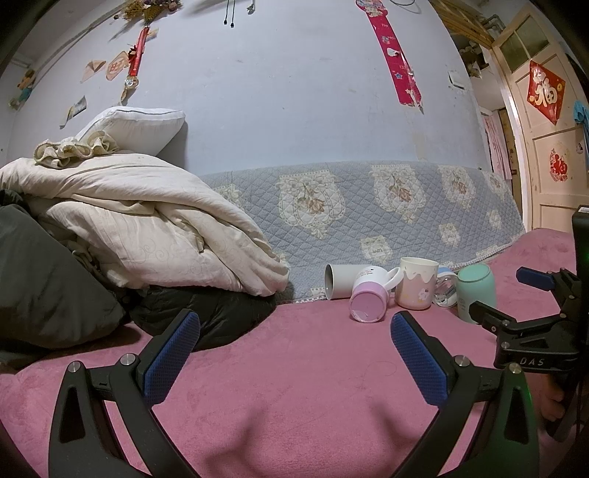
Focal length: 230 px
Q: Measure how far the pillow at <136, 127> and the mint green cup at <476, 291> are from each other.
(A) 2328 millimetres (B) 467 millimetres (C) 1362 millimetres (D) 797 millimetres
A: D
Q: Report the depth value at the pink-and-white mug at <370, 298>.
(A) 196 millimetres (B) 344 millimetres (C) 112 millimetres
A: B
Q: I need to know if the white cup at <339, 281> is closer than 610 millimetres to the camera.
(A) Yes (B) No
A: A
